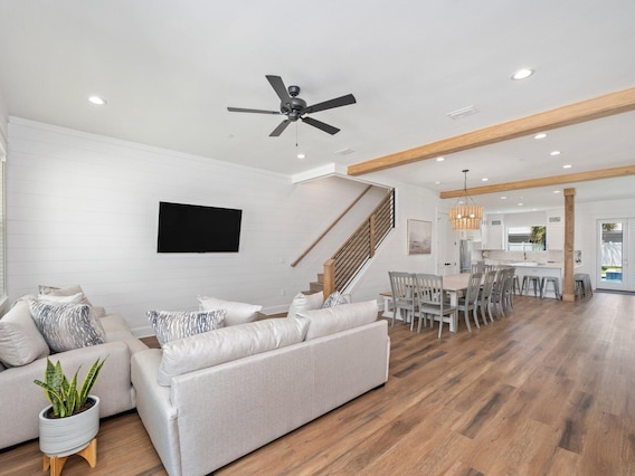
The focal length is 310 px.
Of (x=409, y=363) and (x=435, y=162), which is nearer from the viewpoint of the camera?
(x=409, y=363)

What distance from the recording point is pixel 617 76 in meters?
2.73

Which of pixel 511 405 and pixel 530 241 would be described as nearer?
pixel 511 405

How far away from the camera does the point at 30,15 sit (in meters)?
2.00

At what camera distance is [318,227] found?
6.99m

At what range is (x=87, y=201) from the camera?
4.08 m

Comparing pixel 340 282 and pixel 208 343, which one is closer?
pixel 208 343

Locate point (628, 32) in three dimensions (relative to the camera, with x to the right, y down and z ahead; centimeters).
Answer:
(211, -140, 218)

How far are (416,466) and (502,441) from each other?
75 cm

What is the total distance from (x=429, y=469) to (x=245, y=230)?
4.51 metres

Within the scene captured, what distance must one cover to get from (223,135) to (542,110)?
12.3 feet

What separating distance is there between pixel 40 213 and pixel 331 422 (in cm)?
413

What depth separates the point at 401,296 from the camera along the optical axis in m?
5.27

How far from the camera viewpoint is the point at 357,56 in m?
2.44

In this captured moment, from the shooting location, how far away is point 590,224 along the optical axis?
10046 millimetres

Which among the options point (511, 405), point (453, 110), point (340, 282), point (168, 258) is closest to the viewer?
point (511, 405)

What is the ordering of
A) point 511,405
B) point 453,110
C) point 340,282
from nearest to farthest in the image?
point 511,405 → point 453,110 → point 340,282

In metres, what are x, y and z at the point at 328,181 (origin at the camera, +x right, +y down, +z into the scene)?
(0.23, -1.27, 7.00)

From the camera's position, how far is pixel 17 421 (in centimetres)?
207

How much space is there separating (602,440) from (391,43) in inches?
129

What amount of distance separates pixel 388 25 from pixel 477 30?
622 mm

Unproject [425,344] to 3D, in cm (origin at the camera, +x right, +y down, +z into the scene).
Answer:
(150, 149, 440)

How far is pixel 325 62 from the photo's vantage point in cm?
250
